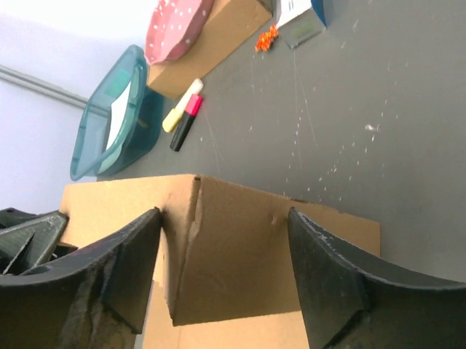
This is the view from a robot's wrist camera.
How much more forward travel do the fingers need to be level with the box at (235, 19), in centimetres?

35.5

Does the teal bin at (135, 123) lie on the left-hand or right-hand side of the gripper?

left

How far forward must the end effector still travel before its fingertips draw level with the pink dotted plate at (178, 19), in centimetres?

42.4

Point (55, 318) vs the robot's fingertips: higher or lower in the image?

lower

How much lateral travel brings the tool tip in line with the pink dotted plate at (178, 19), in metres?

0.085 to the left

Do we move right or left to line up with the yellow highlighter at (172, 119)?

left

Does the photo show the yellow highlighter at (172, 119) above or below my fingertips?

above

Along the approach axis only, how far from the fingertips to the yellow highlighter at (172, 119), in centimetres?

34.4

